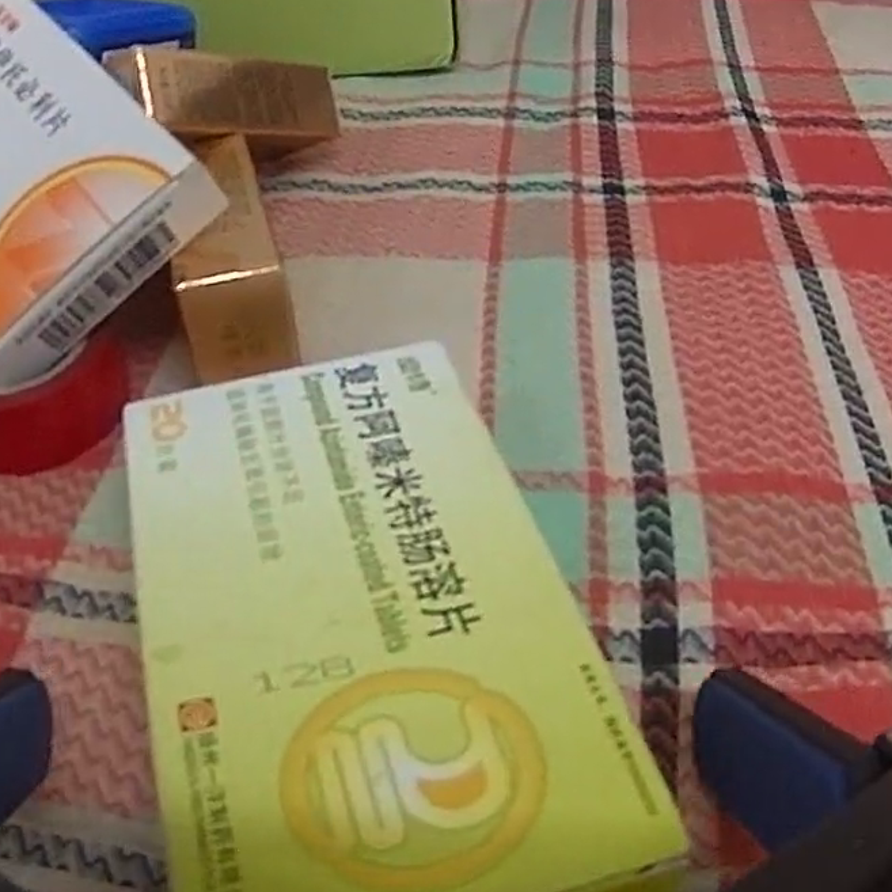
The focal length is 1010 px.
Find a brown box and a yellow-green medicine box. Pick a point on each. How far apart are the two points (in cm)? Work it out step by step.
Brown box: at (232, 291), depth ≈ 21.0 cm
Yellow-green medicine box: at (399, 751), depth ≈ 13.2 cm
Difference in the image plane ≈ 7.9 cm
Depth difference = 21.0 - 13.2 = 7.8 cm
Total distance = √(difference in the image plane² + depth difference²) = √(7.9² + 7.8²) = 11.1 cm
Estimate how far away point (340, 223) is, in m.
0.284
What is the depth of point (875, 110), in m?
0.311
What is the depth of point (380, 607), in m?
0.151
